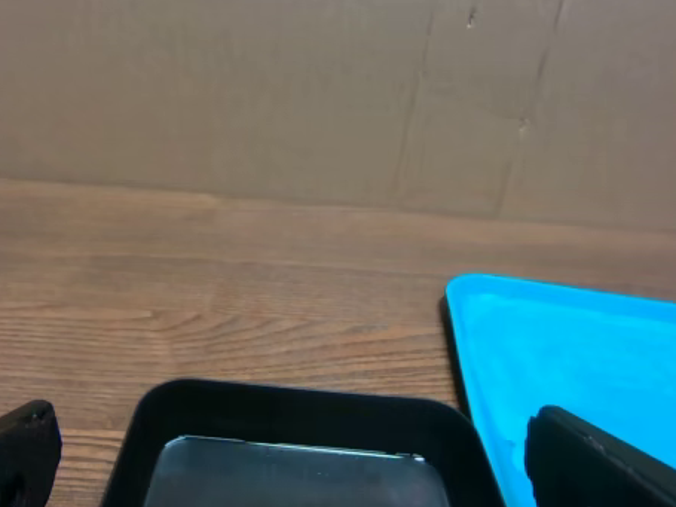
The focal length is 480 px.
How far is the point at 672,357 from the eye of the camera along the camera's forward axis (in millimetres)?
432

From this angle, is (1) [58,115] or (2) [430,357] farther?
(1) [58,115]

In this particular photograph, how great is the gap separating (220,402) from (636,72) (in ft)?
1.99

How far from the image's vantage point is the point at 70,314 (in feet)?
1.19

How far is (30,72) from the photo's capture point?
50.6 cm

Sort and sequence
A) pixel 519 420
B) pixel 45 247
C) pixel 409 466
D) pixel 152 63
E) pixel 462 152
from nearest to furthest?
pixel 409 466, pixel 519 420, pixel 45 247, pixel 152 63, pixel 462 152

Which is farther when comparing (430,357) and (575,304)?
(575,304)

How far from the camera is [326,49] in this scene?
0.54 metres

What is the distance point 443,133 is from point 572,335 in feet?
0.93

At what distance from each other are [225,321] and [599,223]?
55.2 cm

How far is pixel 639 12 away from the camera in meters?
0.57

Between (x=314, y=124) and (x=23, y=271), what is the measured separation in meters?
0.35

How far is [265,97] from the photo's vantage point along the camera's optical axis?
55.4 cm

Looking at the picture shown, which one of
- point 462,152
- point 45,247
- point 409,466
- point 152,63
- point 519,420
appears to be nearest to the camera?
point 409,466

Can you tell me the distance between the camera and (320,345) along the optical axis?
0.38 meters

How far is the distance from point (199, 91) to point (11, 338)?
1.101ft

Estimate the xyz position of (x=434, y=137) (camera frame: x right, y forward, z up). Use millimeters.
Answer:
(117, 604, 142)

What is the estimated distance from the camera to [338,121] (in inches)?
22.80

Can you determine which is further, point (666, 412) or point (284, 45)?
point (284, 45)

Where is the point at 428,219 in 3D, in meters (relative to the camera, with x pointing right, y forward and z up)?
(0.113, 0.624, 0.043)

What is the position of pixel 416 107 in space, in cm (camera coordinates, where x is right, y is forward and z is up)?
(9.2, 58.4, 17.3)

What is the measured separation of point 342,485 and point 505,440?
11.8cm

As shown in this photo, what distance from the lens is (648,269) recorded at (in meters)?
0.59
